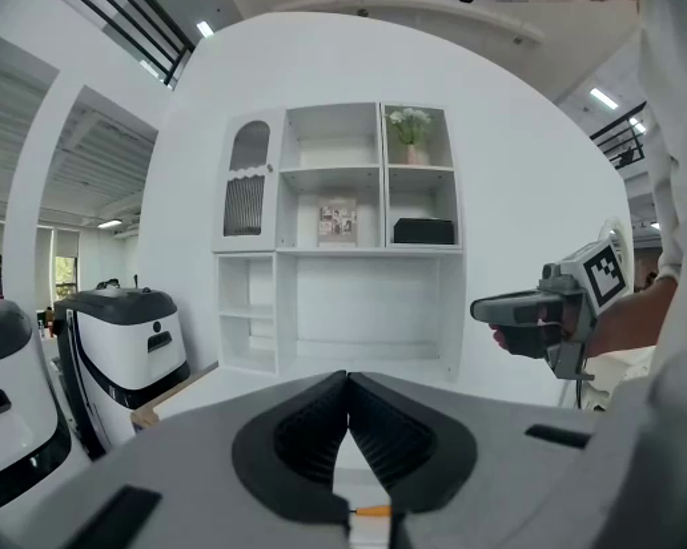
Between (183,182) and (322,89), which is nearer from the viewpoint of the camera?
(322,89)

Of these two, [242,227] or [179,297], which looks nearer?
[242,227]

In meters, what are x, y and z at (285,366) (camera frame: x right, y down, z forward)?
(-0.242, 0.387, 0.779)

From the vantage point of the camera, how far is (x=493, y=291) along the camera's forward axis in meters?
0.847

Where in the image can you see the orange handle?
[373,509]

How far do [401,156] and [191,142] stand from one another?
133.4 cm

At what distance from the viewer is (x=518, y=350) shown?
213 mm

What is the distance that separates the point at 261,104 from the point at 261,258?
954mm

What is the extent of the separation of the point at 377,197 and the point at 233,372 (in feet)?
3.297

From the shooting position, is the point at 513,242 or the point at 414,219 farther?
the point at 513,242

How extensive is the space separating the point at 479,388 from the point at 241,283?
1.325 meters

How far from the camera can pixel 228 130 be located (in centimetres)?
71.7

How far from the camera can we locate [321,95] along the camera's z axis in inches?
35.61

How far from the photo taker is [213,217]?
72.3cm

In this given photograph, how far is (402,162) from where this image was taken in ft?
2.449

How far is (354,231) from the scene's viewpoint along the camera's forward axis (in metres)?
0.846

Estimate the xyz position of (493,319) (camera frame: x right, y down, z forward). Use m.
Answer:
(0.175, 0.053, 0.200)

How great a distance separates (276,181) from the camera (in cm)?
69.7
